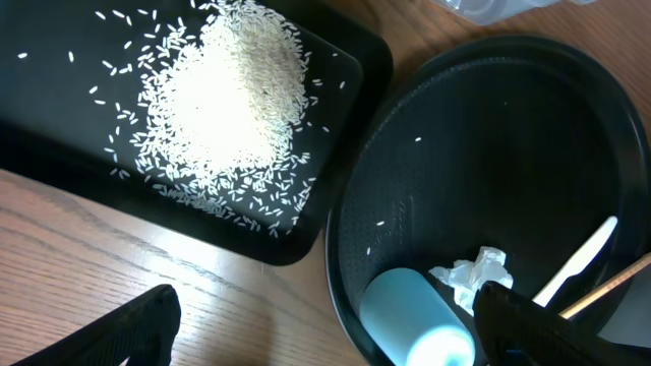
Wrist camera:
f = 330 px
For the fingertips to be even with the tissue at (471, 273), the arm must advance 6.8 inches.
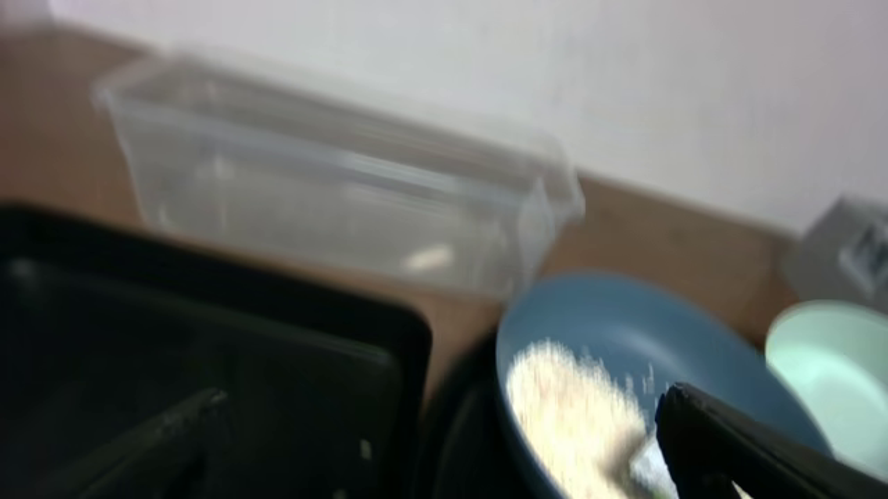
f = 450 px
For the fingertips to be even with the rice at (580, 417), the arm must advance 5.2 inches.
